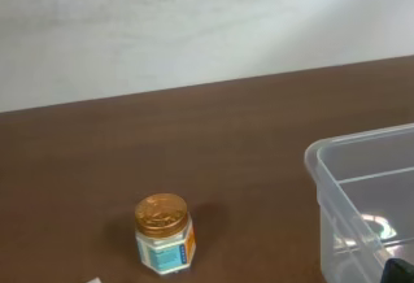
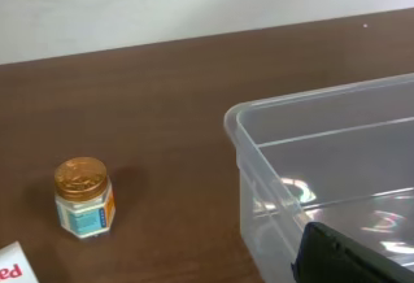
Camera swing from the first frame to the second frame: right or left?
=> right
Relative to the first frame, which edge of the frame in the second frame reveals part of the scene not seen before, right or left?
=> right
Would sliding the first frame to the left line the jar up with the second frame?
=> yes
